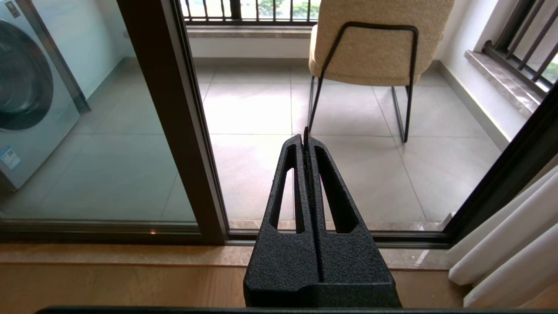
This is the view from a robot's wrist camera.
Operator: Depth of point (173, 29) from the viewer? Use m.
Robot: About 0.58 m.
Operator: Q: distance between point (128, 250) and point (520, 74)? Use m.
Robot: approx 2.15 m
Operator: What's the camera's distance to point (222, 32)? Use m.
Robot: Close to 2.08 m.
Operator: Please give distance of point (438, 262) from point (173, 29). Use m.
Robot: Estimated: 1.17 m.
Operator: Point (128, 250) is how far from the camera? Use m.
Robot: About 1.14 m.
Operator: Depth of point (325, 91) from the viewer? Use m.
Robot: Its depth is about 2.03 m.
